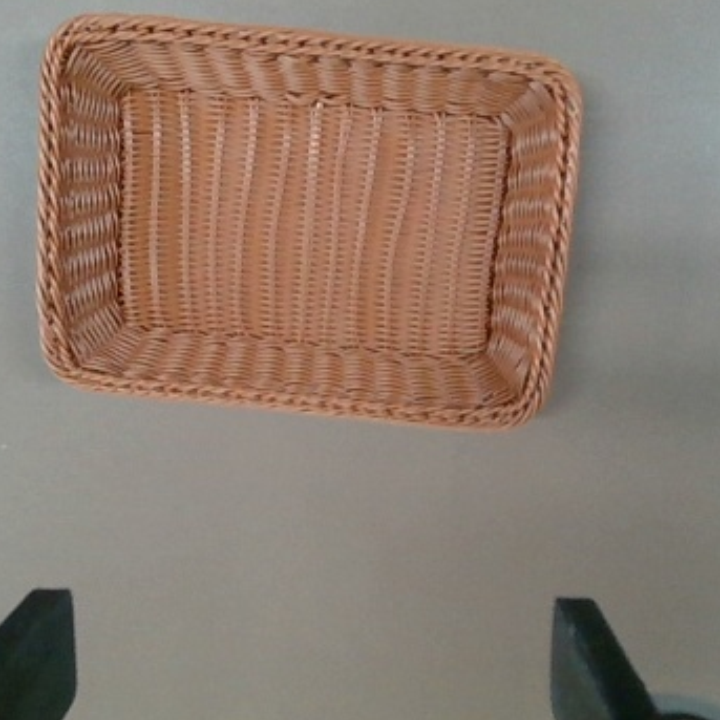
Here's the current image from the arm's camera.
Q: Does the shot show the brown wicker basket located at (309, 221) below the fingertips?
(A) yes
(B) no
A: (B) no
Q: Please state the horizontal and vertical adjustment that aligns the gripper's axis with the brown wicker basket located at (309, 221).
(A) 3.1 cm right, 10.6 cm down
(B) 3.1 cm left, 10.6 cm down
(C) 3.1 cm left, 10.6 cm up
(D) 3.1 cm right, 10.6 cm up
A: (C) 3.1 cm left, 10.6 cm up
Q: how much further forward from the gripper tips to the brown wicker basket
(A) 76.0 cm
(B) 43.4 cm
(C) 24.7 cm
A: (B) 43.4 cm
